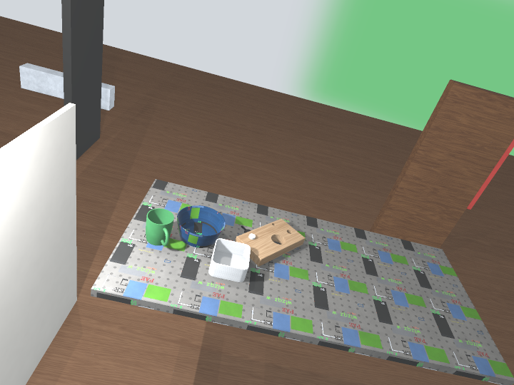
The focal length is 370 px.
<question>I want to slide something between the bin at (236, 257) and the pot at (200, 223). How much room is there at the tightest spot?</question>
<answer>~1 cm.</answer>
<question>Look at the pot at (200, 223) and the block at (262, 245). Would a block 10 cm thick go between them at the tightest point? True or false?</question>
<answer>False.</answer>
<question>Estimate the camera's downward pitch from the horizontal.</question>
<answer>~31°.</answer>
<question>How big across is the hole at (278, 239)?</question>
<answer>~5 cm.</answer>
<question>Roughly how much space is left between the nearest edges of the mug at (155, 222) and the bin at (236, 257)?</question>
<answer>~13 cm.</answer>
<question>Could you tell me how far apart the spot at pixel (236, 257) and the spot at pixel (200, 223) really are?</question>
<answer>~18 cm.</answer>
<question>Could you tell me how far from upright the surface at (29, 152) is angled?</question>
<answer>~0°.</answer>
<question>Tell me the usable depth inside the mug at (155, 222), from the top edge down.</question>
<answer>~8 cm.</answer>
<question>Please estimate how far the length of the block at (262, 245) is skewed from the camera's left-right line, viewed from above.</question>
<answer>~43°.</answer>
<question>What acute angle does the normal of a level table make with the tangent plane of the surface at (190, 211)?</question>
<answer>~13°.</answer>
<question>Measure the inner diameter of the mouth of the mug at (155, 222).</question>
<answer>~7 cm.</answer>
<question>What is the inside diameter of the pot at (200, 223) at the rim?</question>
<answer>~15 cm.</answer>
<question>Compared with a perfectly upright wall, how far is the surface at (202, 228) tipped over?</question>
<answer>~90°.</answer>
